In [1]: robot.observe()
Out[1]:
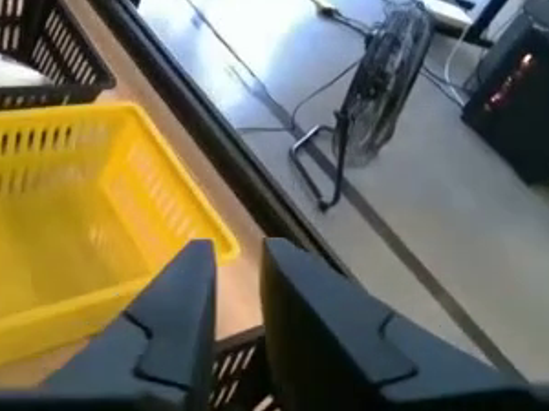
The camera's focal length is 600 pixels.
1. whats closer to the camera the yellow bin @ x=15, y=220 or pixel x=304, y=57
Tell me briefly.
Going with the yellow bin @ x=15, y=220.
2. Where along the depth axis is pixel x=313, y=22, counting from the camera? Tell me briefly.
About 2.87 m from the camera.
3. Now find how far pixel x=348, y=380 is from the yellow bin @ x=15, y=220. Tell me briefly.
About 0.27 m.
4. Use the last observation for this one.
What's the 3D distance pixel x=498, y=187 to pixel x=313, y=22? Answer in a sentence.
I get 1.13 m.
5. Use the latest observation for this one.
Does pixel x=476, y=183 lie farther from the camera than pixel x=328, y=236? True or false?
true
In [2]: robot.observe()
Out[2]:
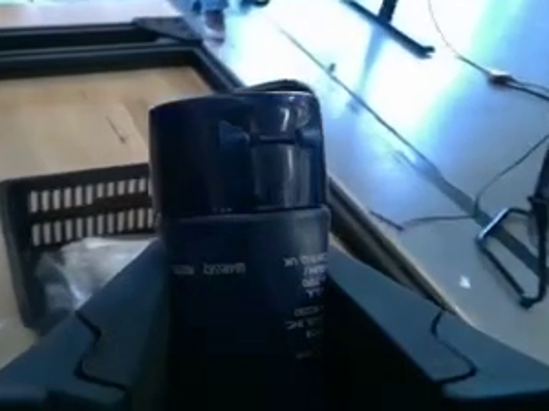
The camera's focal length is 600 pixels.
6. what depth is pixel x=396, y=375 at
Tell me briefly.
About 0.07 m.
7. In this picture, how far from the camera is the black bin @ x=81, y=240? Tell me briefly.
0.36 m, roughly.
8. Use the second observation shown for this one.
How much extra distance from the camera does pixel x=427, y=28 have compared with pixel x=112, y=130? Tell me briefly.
Looks like 2.82 m.
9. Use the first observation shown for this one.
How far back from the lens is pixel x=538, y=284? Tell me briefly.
About 2.12 m.
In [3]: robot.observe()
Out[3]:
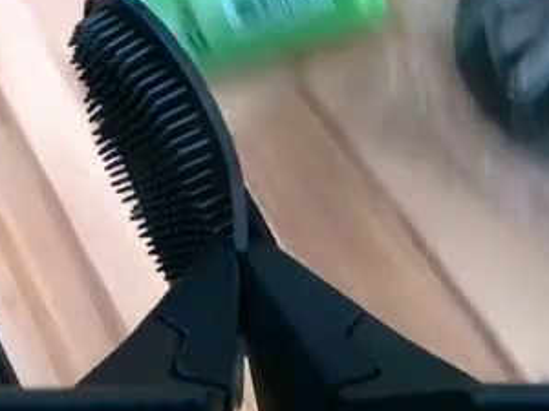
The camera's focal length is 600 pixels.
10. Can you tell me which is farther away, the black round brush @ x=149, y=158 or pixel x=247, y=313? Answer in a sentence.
The black round brush @ x=149, y=158 is deeper.
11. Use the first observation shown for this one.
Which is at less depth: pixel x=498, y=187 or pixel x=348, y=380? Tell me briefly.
Pixel x=348, y=380.
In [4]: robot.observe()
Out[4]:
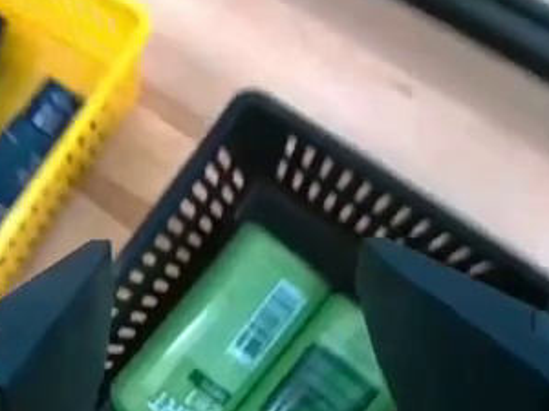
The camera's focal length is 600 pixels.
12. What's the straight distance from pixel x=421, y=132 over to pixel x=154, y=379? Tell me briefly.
Best guess: 0.13 m.
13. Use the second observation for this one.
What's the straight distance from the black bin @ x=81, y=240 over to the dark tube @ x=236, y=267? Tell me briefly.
Approximately 0.30 m.
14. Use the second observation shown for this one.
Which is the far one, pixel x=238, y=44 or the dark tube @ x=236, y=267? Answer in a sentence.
That's pixel x=238, y=44.
